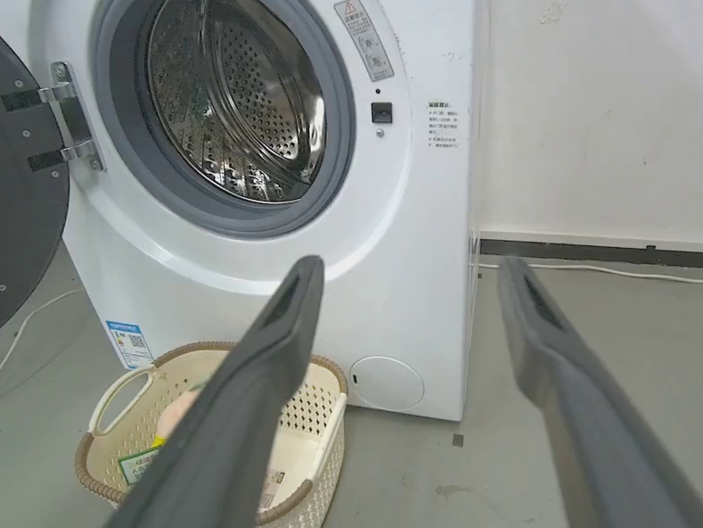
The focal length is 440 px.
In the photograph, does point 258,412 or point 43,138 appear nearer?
point 258,412

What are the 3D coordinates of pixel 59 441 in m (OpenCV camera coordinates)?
(-0.474, 0.288, 0.764)

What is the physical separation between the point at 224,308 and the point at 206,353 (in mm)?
75

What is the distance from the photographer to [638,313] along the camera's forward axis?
0.842 m

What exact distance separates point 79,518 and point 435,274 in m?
0.590

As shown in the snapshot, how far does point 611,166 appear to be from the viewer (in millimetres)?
881

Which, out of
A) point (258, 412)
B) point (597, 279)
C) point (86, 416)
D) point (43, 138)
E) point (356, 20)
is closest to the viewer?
point (258, 412)

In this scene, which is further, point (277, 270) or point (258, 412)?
point (277, 270)

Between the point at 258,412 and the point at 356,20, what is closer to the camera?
the point at 258,412

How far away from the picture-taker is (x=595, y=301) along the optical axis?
0.895 m

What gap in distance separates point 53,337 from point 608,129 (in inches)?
49.93

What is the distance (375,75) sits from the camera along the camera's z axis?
0.442m

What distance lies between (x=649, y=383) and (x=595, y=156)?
474mm

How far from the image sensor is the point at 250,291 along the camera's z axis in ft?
2.093

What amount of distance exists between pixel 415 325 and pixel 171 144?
1.424 feet

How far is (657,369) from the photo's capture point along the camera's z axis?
0.716 metres

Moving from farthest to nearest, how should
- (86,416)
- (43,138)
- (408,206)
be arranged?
(86,416)
(43,138)
(408,206)

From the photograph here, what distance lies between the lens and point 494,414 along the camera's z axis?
0.693 meters

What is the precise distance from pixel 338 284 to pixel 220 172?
256mm

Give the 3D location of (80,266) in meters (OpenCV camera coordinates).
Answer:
(-0.419, 0.002, 0.722)

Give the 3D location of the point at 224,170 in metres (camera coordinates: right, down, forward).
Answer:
(-0.188, -0.139, 0.666)

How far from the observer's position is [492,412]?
697mm

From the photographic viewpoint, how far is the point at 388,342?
60.5 centimetres
